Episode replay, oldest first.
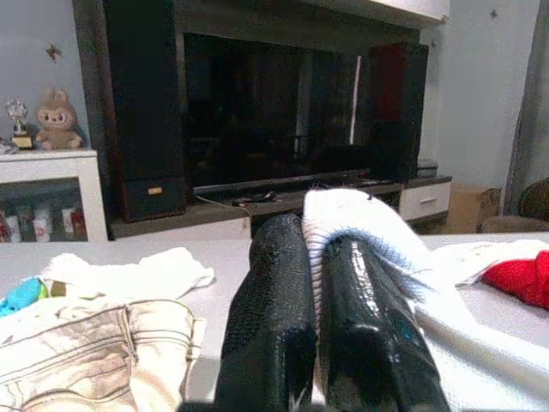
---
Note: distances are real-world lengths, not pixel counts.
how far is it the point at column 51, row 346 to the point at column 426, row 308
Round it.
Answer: 38 cm.
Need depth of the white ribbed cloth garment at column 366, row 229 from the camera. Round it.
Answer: 8 cm.
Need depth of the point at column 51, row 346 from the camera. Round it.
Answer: 34 cm.
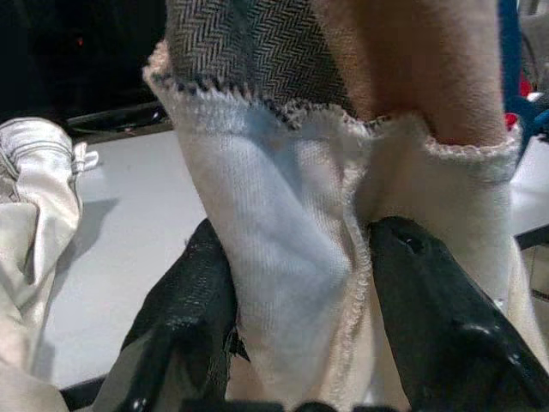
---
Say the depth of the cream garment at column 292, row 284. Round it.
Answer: 8 cm.
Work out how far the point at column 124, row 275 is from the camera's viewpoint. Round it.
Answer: 27 cm.
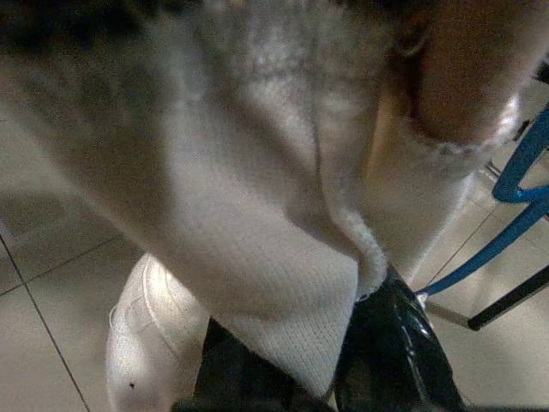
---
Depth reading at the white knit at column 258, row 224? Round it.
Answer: 5 cm.
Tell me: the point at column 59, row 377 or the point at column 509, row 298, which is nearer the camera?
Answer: The point at column 59, row 377.
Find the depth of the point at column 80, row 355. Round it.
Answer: 69 cm.
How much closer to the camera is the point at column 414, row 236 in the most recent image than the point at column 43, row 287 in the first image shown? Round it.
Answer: 44 cm.
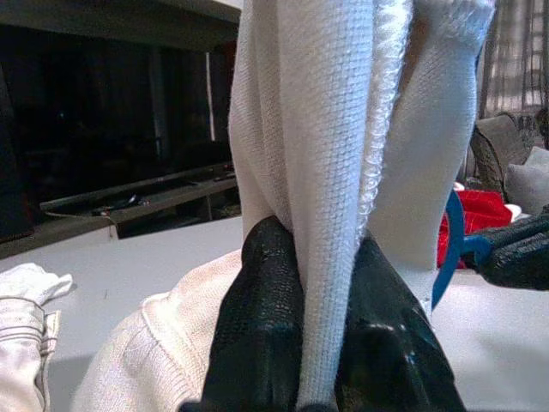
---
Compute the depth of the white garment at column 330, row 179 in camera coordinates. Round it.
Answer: 6 cm.
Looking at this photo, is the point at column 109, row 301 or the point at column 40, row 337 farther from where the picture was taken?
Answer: The point at column 109, row 301.
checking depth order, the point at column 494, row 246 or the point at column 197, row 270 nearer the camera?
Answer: The point at column 197, row 270.
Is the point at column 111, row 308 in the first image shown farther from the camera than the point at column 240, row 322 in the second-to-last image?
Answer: Yep.
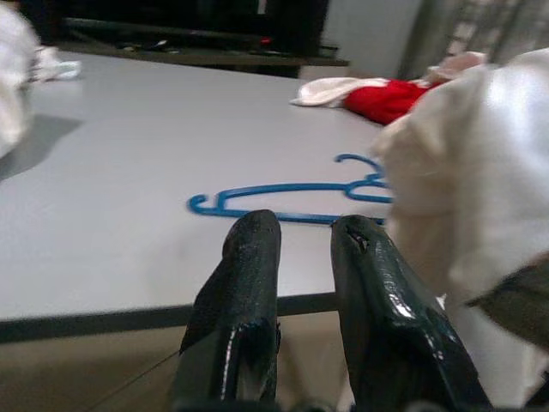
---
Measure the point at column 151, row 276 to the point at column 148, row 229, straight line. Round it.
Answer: 5 cm.
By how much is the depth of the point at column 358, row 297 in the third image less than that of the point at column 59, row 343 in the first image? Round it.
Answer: 27 cm.
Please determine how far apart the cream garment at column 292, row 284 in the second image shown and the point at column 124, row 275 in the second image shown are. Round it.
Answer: 24 cm.
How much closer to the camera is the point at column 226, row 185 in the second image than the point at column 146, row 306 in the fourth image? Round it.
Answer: 7 cm.
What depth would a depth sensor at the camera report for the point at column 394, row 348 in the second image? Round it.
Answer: 8 cm.
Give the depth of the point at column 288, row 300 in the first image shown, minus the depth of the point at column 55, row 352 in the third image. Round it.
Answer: -63 cm.
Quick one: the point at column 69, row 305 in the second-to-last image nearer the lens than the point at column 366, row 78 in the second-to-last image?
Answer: Nope.
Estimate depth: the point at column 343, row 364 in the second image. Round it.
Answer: 10 cm.
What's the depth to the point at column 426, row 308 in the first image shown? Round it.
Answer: 8 cm.
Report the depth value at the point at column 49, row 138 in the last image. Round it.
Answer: 35 cm.
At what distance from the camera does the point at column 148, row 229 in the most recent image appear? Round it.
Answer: 24 cm.
